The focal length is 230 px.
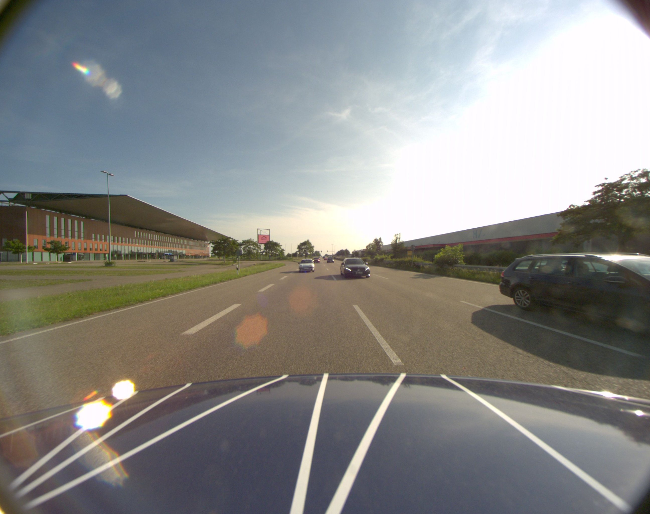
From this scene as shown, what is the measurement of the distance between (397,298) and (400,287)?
304 centimetres

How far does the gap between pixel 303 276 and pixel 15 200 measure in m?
105

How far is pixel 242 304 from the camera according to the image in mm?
8401

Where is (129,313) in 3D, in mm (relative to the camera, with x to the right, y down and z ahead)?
(-6528, 1775, 7573)

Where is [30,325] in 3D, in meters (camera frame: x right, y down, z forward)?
(-7.33, 1.63, 5.65)

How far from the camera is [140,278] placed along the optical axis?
26101 mm

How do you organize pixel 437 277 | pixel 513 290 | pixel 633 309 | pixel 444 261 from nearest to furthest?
pixel 633 309, pixel 513 290, pixel 437 277, pixel 444 261

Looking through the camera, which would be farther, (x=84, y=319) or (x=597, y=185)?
(x=597, y=185)

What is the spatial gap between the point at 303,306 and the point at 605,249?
62.7 m

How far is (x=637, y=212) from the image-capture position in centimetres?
2231

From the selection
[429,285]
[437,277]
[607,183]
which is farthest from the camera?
[607,183]

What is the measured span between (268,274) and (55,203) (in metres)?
95.5

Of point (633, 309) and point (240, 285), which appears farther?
point (240, 285)

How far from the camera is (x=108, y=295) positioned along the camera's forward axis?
10944mm

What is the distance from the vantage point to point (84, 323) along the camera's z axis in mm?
6470

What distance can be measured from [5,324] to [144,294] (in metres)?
5.17

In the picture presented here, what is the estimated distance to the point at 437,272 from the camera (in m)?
17.4

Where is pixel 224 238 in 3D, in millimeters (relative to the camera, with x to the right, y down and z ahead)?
(-32397, -6568, 72316)

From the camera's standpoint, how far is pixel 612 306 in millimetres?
4525

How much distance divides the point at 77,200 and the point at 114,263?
46918mm

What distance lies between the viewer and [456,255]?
16923 millimetres

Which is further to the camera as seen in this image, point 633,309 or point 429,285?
point 429,285

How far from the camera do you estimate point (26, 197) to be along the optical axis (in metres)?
68.8
